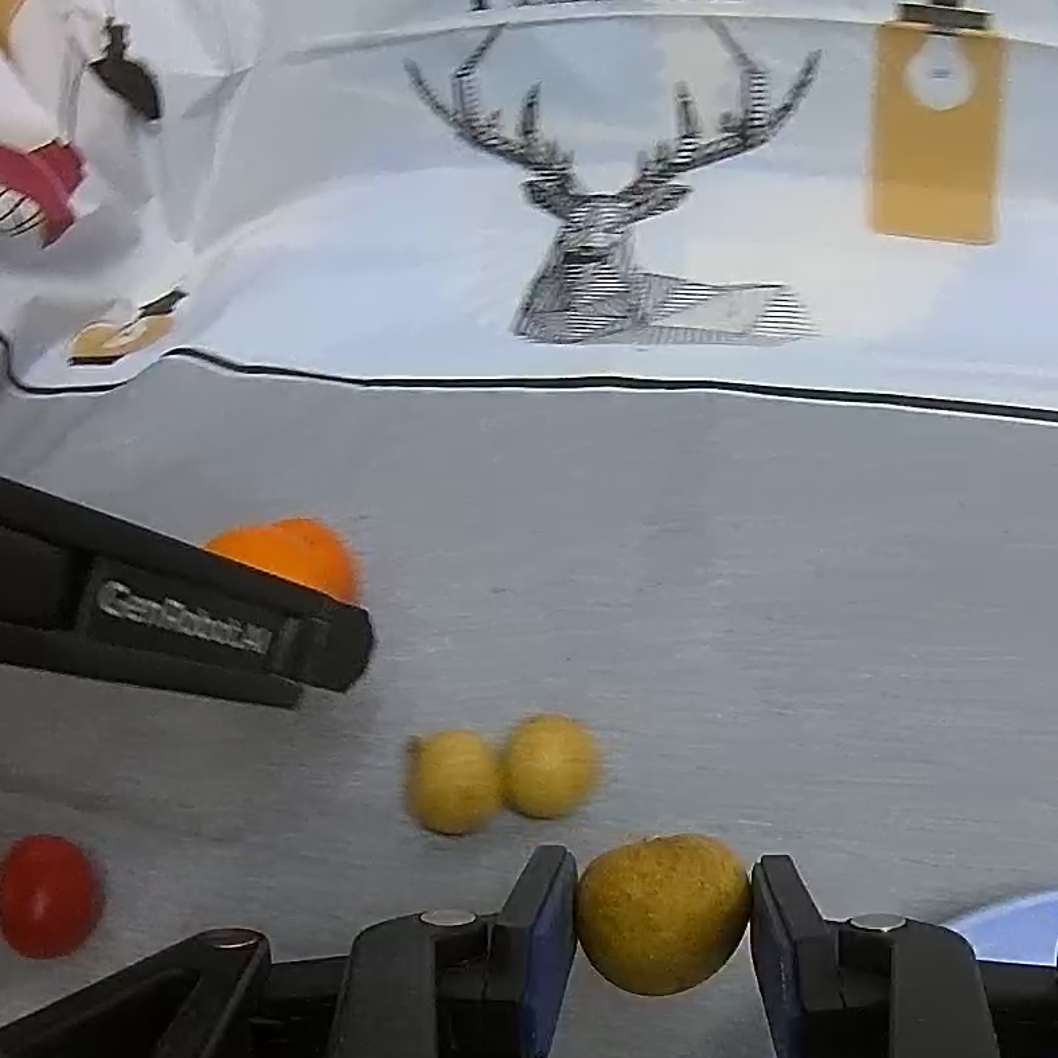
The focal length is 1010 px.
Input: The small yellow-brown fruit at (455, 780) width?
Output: 25 millimeters
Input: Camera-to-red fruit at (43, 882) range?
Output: 224 millimeters
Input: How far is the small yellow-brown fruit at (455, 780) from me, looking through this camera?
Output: 250 millimeters
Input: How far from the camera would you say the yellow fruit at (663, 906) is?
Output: 132 millimeters
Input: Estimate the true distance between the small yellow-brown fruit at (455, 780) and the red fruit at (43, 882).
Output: 117 millimeters
